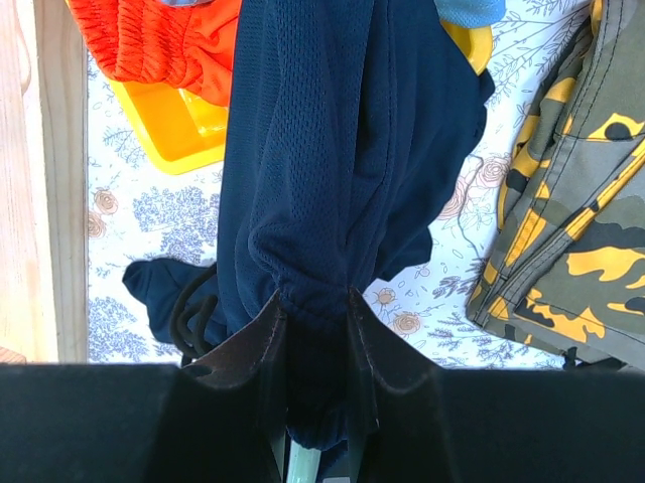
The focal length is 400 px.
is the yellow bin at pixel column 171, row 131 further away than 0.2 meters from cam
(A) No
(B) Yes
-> B
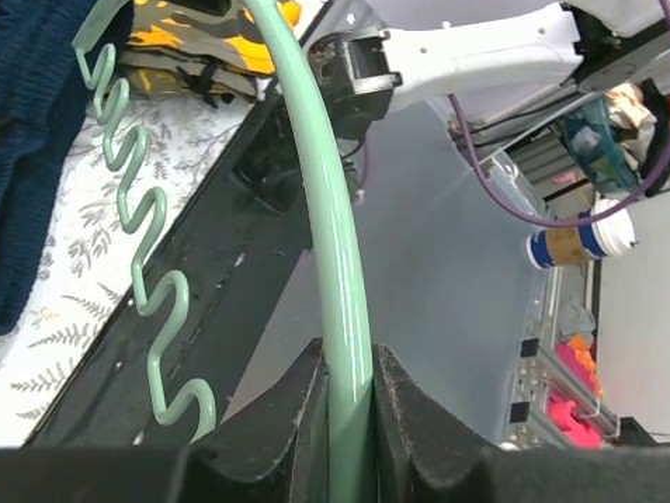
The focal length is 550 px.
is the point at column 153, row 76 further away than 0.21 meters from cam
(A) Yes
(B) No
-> A
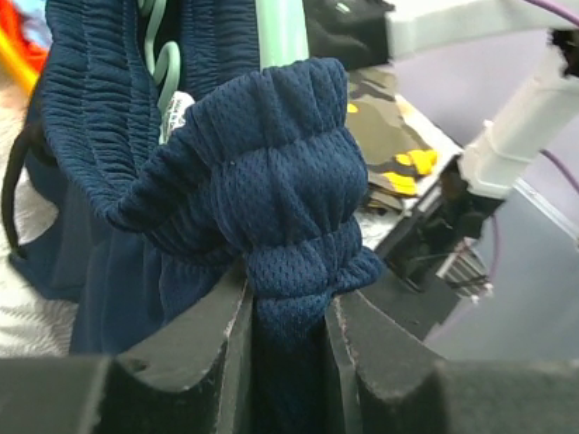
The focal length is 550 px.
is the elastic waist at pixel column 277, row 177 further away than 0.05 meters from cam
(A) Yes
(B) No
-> A
